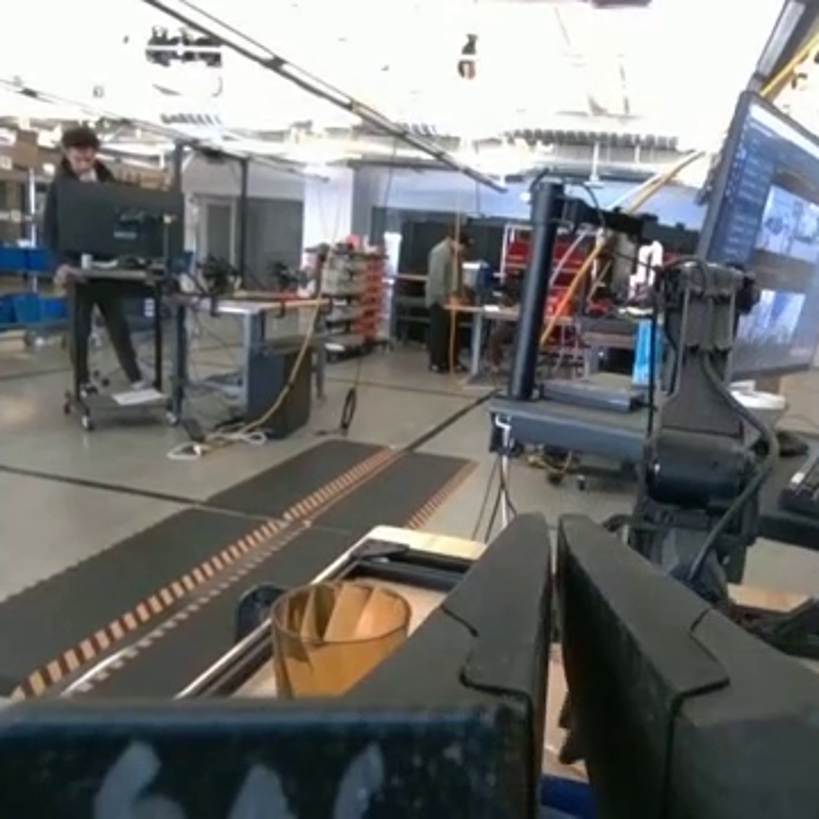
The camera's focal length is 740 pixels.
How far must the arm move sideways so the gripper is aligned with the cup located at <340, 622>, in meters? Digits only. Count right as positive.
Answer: -0.114
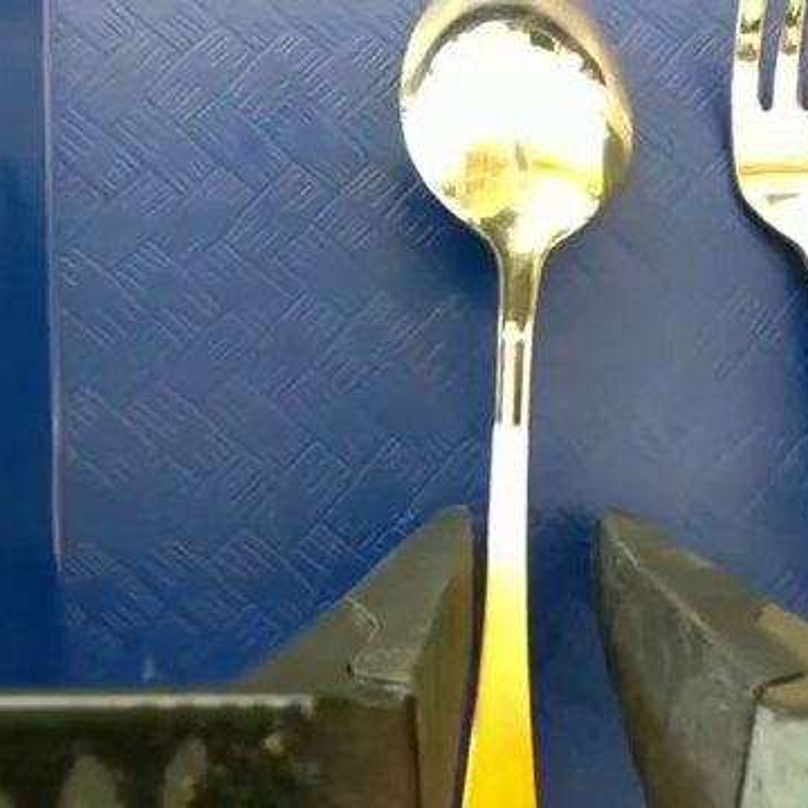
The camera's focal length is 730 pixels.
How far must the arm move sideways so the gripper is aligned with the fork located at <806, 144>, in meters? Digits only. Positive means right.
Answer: 0.043
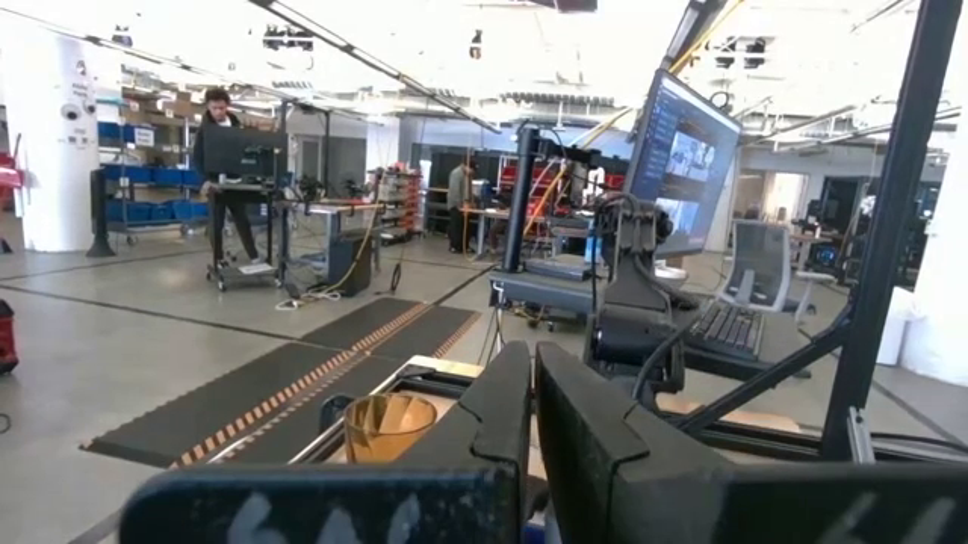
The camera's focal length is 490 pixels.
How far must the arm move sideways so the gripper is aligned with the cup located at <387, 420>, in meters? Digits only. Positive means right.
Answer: -0.117
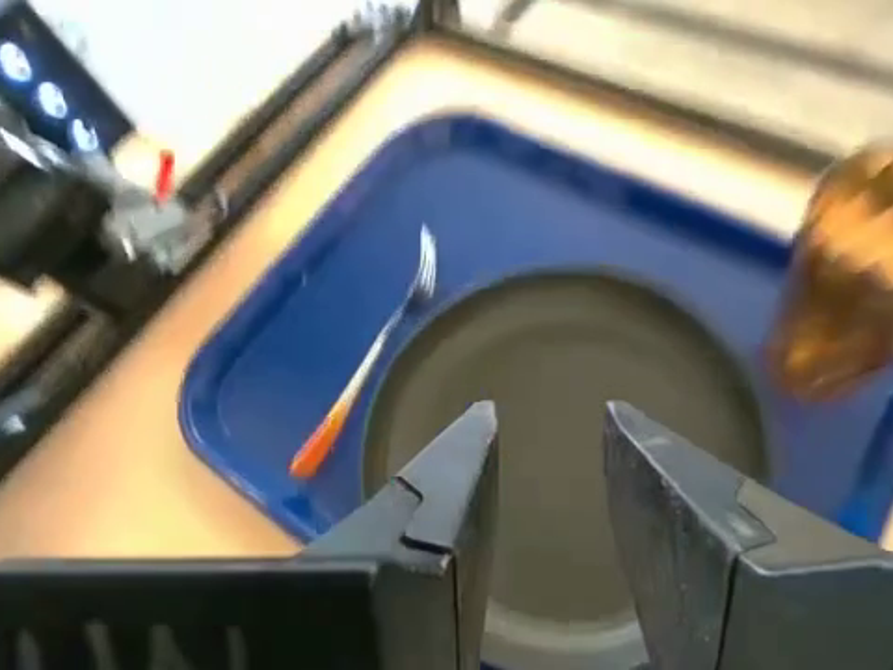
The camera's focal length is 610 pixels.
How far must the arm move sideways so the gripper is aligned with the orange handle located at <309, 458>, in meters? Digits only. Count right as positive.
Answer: -0.155
